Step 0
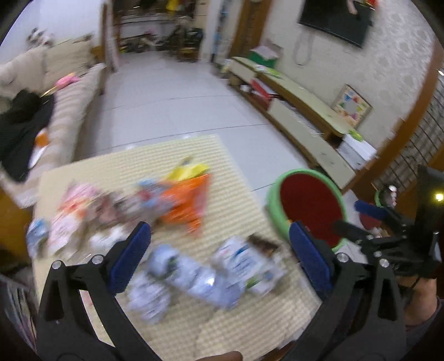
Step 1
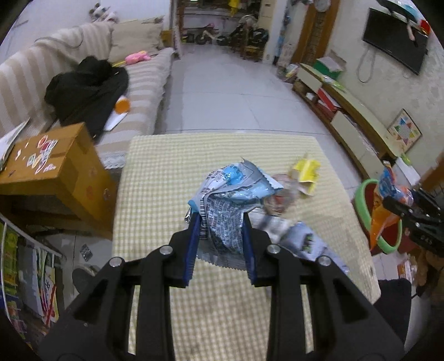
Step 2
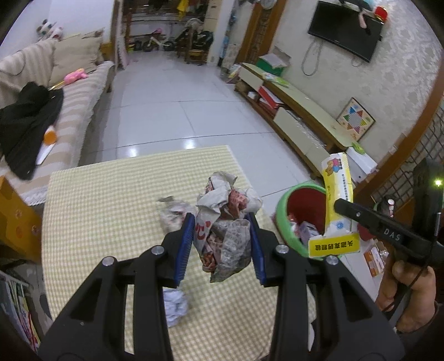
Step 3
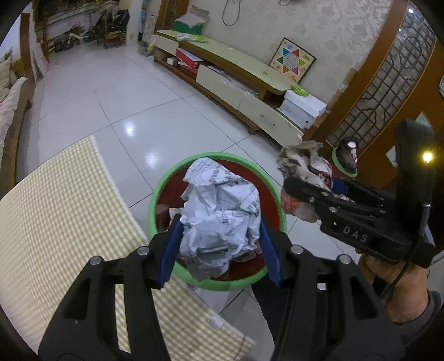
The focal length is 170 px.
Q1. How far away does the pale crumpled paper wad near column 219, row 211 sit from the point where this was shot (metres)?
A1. 0.096

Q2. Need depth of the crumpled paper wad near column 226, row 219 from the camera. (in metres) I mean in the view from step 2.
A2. 0.108

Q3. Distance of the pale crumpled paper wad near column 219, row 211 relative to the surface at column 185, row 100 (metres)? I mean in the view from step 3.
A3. 1.335

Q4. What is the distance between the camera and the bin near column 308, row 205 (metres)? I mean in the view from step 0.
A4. 0.489

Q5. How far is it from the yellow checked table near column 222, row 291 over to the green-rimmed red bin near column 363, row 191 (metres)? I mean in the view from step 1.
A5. 0.440

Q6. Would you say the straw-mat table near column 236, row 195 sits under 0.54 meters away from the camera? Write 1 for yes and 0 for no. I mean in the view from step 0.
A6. 1

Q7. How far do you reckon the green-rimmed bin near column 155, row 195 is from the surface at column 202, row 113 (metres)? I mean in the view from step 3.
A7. 1.041

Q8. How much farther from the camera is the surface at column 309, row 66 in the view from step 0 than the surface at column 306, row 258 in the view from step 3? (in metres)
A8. 1.236

